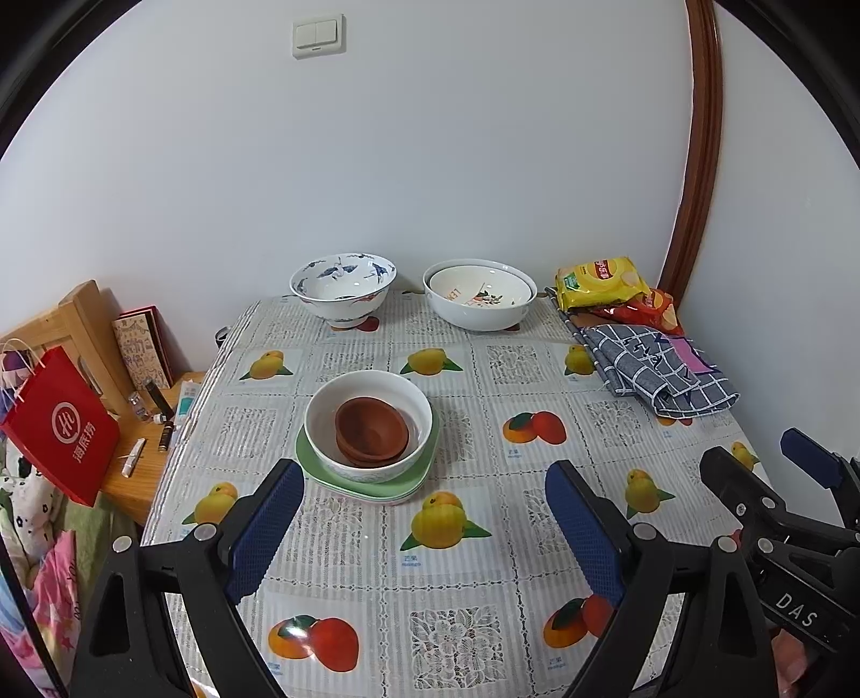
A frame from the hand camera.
Between the brown dish at [371, 432] and the white bowl at [386, 386], which is tinier in actual size? the brown dish
In the image, should the white bowl at [386, 386] move up or down to reach the green plate at [389, 491]? down
Would carrying the printed bowl at [476, 311] to the brown dish at [371, 432] move it farther from the camera or closer to the camera? closer
Depth relative to the camera, the green plate at [389, 491] vs the printed bowl at [476, 311]: closer or farther? closer
Relative to the printed bowl at [476, 311], how far left/right, up/down and forward/back is the white bowl at [386, 386], using the camera's directions? 11.5 centimeters left / 10.4 centimeters down / 12.6 centimeters back
Relative to the photo, should the printed bowl at [476, 311] be pushed down or up so it arrives at the brown dish at [371, 432]? down
